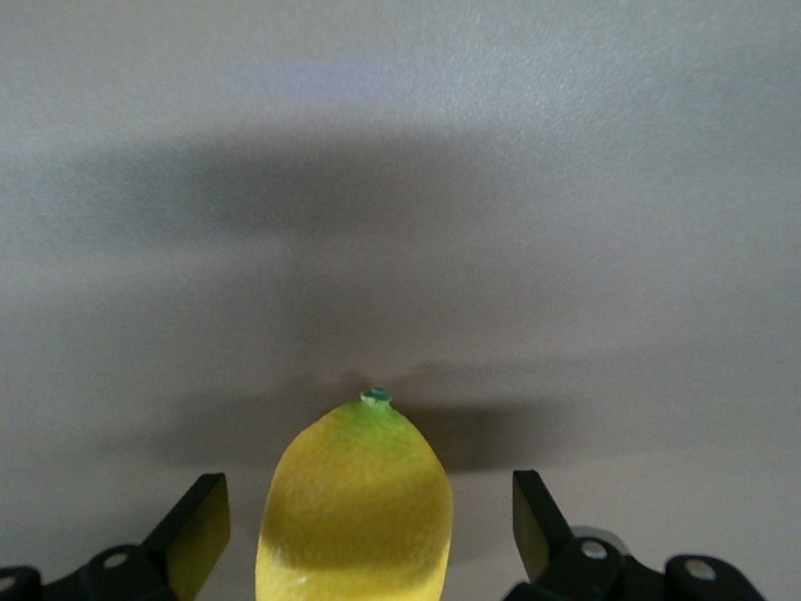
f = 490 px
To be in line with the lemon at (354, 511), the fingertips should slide 3 millimeters left.
